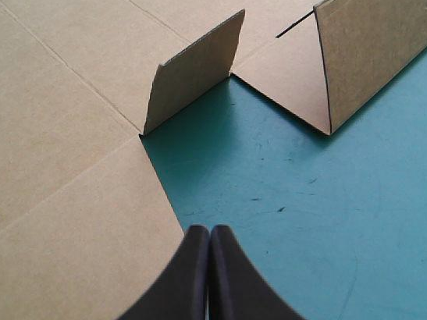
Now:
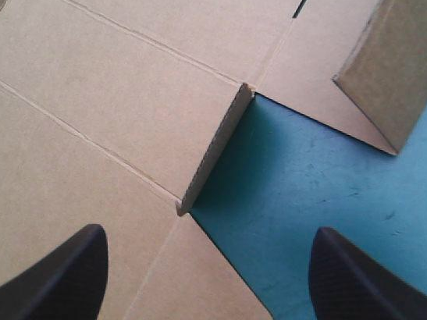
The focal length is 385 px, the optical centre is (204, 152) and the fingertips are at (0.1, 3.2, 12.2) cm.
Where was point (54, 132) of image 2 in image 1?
[37, 53]
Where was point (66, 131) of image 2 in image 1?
[50, 56]
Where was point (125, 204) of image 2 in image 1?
[80, 120]
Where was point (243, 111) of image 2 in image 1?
[217, 82]
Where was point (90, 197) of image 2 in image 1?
[47, 107]
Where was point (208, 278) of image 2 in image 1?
[136, 193]
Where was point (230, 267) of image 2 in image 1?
[161, 189]
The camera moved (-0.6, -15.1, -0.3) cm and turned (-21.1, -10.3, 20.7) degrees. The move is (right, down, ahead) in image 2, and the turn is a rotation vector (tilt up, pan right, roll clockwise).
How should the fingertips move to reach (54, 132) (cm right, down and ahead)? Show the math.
Match in image 1: (37, 53)
Lens distortion: small
Corrected for the turn = (37, 53) rotated by (21.1, 10.3, -20.7) degrees = (44, -41)
Shift in y = -41 - 132 = -173 px
Pixels from centre = -41 - 152 = -193 px
Depth = (focal length · move down - pixels from centre · move ahead) / shift = (385 · (-15.1) - (-193) · (-0.3)) / (-173) = (-5813.5 - 57.9) / (-173) = -5871.4 / (-173) = 33.9 cm
Right of the camera = (x - centre x) · depth / focal length = (54 - 204) · 33.9 / 385 = -13.2 cm
Down from the camera = (y - centre y) · depth / focal length = (132 - 152) · 33.9 / 385 = -1.8 cm
Offset = (right, down, depth) - fingertips = (-13.2, -1.8, 33.9) - (0.1, 3.2, 12.2) = (-13.3, -5.0, 21.7) cm
Between the fingers? no
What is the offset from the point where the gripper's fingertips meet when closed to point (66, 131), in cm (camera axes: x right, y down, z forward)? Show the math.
Match in image 1: (50, 56)
Lens distortion: small
Corrected for the turn = (50, 56) rotated by (21.1, 10.3, -20.7) degrees = (57, -44)
Shift in y = -44 - 131 = -175 px
Pixels from centre = -44 - 152 = -196 px
Depth = (focal length · move down - pixels from centre · move ahead) / shift = (385 · (-15.1) - (-196) · (-0.3)) / (-175) = (-5813.5 - 58.8) / (-175) = -5872.3 / (-175) = 33.6 cm
Right of the camera = (x - centre x) · depth / focal length = (66 - 204) · 33.6 / 385 = -12.0 cm
Down from the camera = (y - centre y) · depth / focal length = (131 - 152) · 33.6 / 385 = -1.8 cm
Offset = (right, down, depth) - fingertips = (-12.0, -1.8, 33.6) - (0.1, 3.2, 12.2) = (-12.1, -5.0, 21.4) cm
Between the fingers? no
